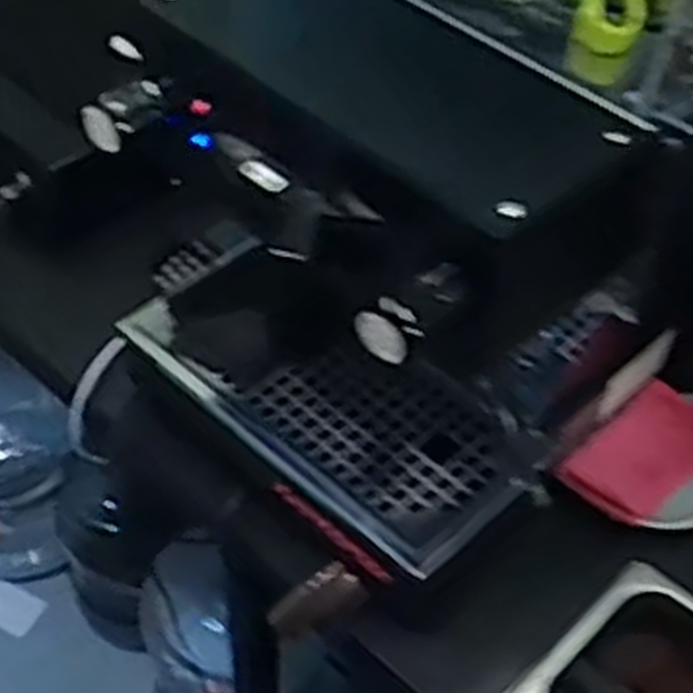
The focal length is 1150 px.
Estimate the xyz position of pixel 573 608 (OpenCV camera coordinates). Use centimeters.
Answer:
(17.3, 20.1, 87.7)

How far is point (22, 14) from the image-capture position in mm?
1077

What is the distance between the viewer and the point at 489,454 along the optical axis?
2.750 ft

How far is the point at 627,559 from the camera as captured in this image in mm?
898

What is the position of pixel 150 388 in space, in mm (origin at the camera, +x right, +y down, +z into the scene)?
(-158, 34, 919)

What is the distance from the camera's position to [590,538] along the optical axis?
90.4 cm

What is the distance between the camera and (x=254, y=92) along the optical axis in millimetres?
685

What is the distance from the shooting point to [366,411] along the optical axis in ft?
2.848

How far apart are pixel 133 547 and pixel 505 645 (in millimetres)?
858

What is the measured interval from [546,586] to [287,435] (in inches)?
9.18

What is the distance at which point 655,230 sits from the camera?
76.6cm

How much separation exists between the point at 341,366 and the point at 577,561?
9.37 inches

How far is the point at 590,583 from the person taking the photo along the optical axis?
891mm

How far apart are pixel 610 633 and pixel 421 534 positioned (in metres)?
0.186

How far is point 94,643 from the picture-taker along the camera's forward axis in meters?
1.816

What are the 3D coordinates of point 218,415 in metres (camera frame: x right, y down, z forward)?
(-0.098, 0.053, 0.875)

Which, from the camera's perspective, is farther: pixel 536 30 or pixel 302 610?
pixel 302 610

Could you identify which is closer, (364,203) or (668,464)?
(364,203)

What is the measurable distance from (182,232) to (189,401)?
23.1 cm

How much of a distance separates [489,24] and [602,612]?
0.448 m
